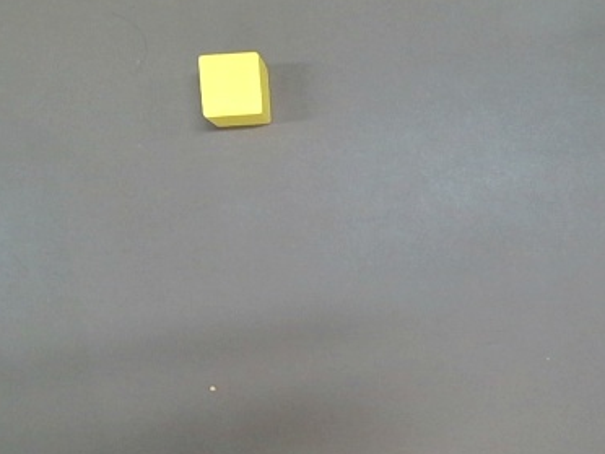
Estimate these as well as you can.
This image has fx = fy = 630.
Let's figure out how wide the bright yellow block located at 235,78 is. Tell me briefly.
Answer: I'd estimate 5.3cm.
